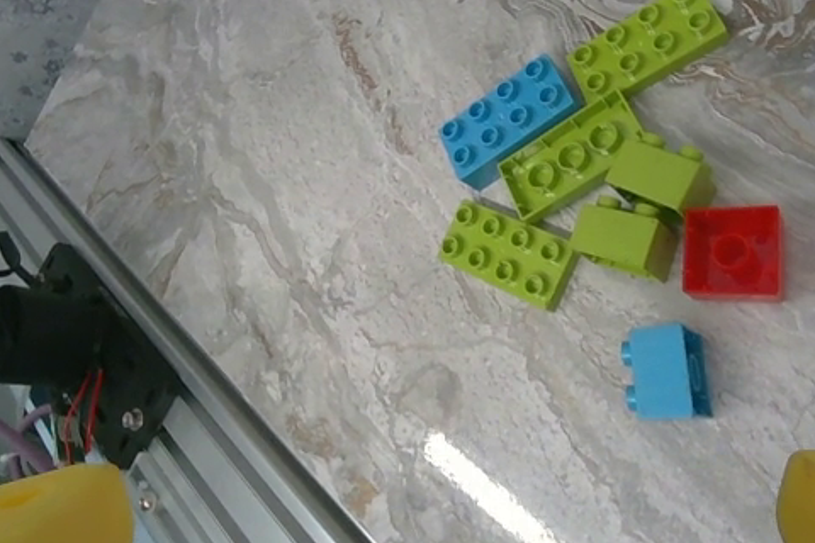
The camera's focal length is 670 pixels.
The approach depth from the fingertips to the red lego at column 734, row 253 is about 14.2 cm.
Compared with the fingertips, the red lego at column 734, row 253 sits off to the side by 10.2 cm right.
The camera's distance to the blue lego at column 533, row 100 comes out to 29.9 cm.
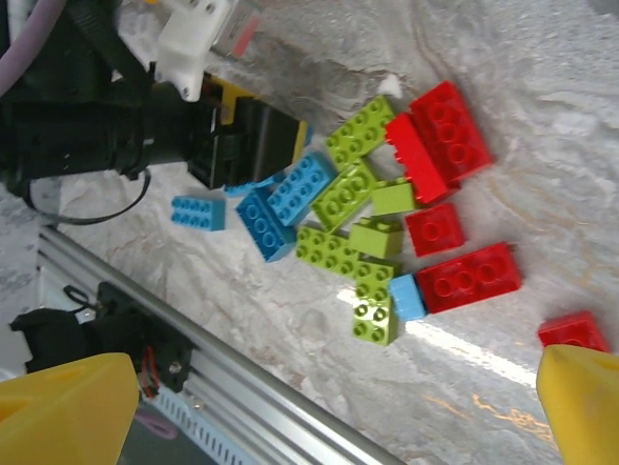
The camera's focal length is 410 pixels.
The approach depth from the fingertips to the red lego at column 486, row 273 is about 16.1 cm.
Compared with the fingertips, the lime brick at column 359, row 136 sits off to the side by 2.2 cm right.
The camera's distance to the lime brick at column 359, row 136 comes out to 33.2 cm.
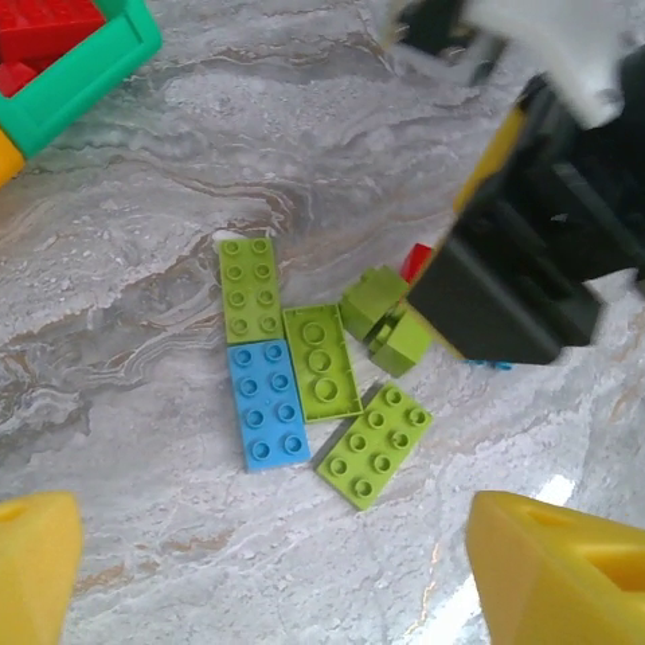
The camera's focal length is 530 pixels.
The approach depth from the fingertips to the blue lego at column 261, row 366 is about 16.9 cm.
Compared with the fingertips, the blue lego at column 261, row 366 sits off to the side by 0.6 cm left.
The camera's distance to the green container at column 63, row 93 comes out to 29.8 cm.
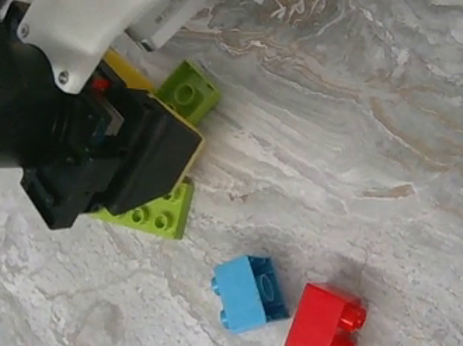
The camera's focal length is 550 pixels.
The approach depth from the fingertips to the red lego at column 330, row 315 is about 10.4 cm.
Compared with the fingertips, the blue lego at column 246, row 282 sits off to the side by 0.5 cm right.
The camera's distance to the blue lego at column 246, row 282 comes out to 25.5 cm.
